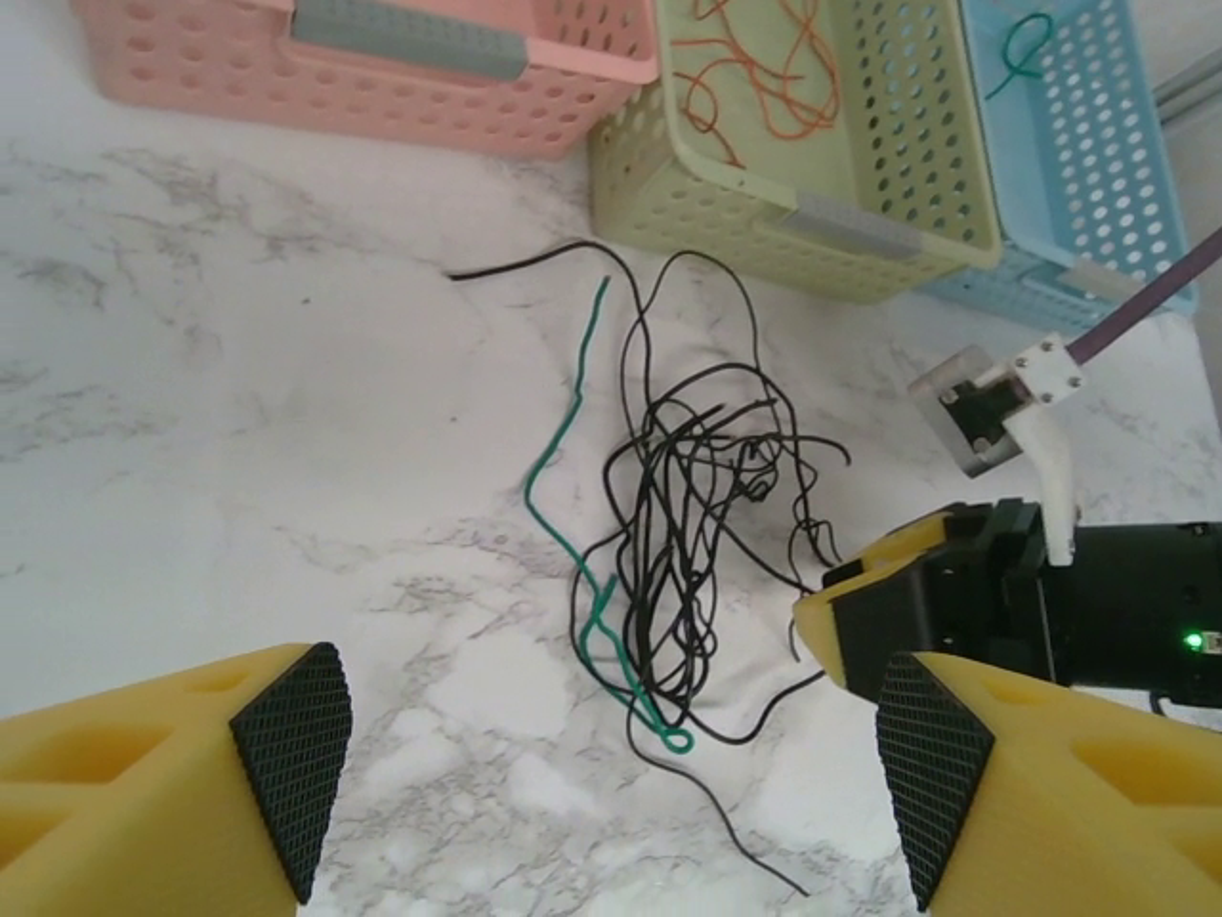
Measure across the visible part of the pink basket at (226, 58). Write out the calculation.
Actual span: about 20.3 cm
Edge pixels: (98, 79), (653, 79)
Span in pixels = 653 - 98 = 555 px
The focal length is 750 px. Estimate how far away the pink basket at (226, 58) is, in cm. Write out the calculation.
Depth = focal length * actual span / span in pixels = 750 * 20.3 / 555 = 27.4 cm
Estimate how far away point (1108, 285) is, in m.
0.442
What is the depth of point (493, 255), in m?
0.338
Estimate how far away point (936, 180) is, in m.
0.422
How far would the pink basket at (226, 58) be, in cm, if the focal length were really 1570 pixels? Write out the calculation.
Depth = focal length * actual span / span in pixels = 1570 * 20.3 / 555 = 57.4 cm
